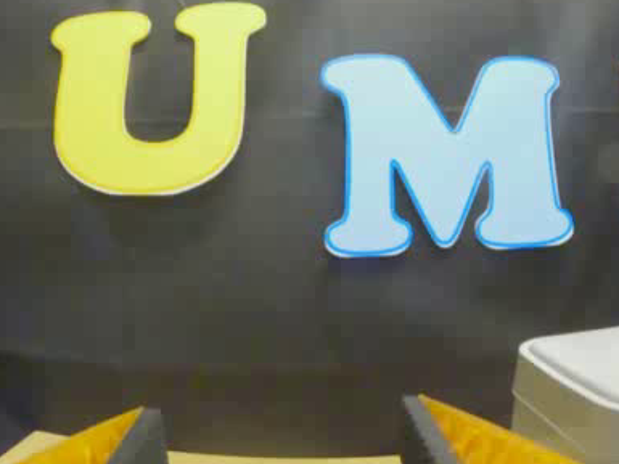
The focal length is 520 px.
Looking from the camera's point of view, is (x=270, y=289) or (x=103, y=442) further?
(x=270, y=289)

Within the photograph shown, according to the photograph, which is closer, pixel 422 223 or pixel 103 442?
pixel 103 442

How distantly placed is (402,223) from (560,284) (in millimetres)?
246

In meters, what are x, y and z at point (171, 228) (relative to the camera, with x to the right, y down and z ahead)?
(-0.187, -0.003, 0.682)

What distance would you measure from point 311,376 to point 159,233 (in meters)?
0.31

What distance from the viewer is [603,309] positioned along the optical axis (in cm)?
62.3

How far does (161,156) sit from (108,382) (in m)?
0.39

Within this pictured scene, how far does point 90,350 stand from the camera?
68.9cm

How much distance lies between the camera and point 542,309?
66.4 centimetres

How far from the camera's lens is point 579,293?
2.090 feet

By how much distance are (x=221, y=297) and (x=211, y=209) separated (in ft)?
0.45

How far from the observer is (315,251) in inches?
27.16

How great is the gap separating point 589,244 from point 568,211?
0.06m

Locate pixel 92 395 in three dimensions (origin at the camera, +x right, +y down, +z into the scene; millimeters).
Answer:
(-320, 290, 696)

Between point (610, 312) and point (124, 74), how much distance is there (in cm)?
78.0

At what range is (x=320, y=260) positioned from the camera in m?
0.69

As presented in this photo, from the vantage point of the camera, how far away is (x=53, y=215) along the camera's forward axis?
2.214 feet

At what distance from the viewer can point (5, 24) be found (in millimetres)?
657

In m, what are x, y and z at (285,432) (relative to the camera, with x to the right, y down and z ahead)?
(-0.031, 0.339, 0.710)

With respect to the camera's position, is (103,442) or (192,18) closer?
(103,442)

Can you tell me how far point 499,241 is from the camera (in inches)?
26.21
